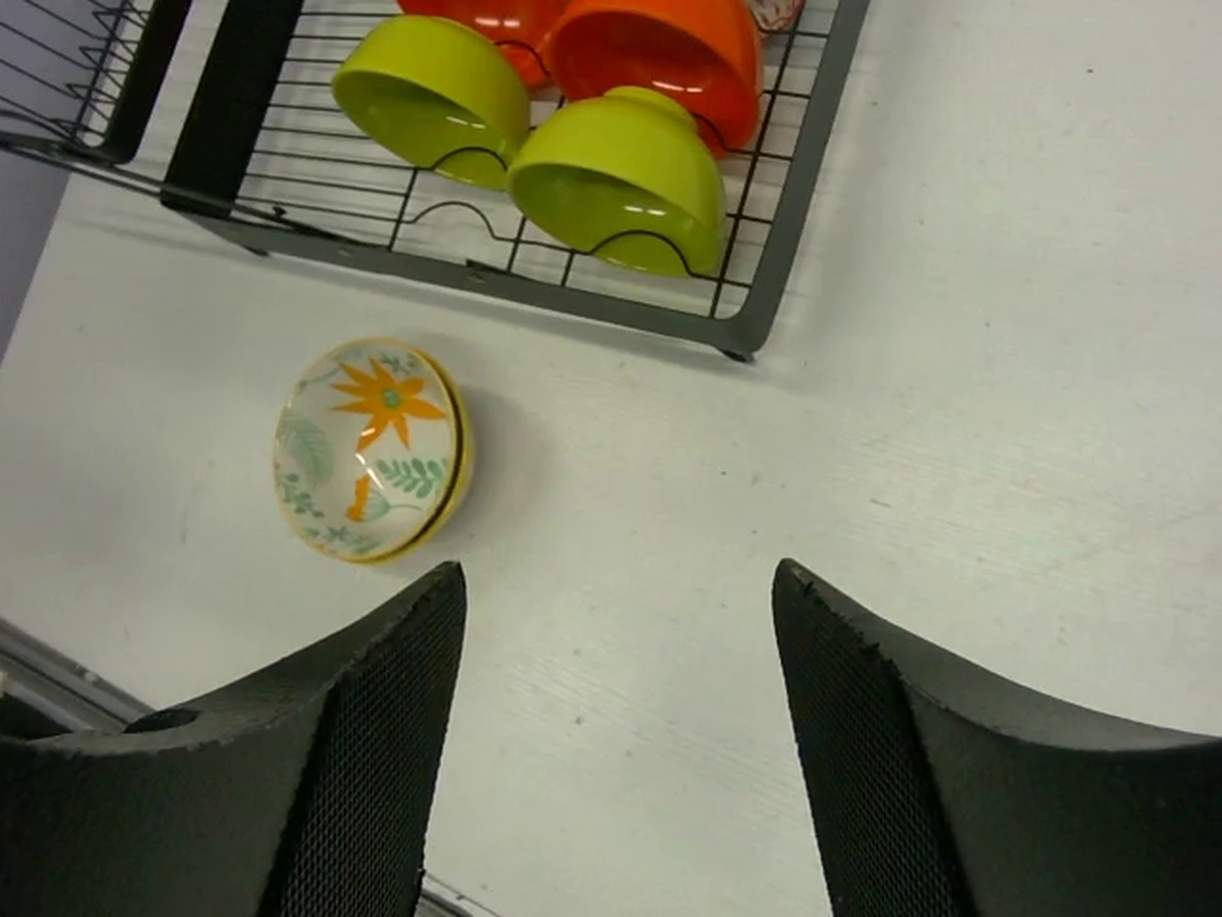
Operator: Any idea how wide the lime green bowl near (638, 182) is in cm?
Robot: 9.7 cm
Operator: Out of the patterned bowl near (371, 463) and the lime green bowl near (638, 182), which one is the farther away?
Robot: the patterned bowl
